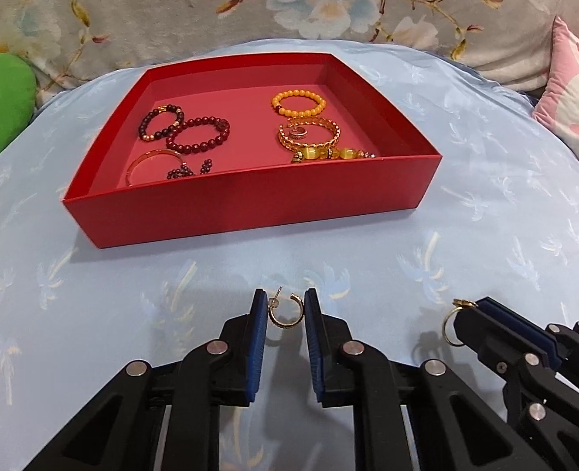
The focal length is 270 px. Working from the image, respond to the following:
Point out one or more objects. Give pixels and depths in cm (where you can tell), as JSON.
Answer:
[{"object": "red tray", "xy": [258, 201], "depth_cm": 14.8}, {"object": "gold hoop earring", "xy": [284, 312]}]

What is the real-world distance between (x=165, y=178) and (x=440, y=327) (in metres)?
0.224

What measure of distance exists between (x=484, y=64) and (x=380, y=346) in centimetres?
69.1

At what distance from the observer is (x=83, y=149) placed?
22.0 centimetres

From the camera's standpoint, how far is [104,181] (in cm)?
16.7

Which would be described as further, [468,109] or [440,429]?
[468,109]

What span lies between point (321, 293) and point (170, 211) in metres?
0.097

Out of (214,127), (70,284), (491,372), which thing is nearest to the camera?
(491,372)

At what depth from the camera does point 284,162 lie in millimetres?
213

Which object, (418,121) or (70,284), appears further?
(418,121)

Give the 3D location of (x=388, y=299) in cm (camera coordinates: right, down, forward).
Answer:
(5.7, 3.7, 14.6)

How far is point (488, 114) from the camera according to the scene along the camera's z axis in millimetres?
338

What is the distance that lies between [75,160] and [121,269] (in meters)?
0.168

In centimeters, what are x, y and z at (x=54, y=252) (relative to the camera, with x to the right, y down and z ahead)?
(-18.1, 1.5, 14.8)

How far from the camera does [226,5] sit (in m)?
0.335

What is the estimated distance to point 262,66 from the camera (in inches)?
11.30

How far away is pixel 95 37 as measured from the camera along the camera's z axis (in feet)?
0.977

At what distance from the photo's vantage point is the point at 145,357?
119mm
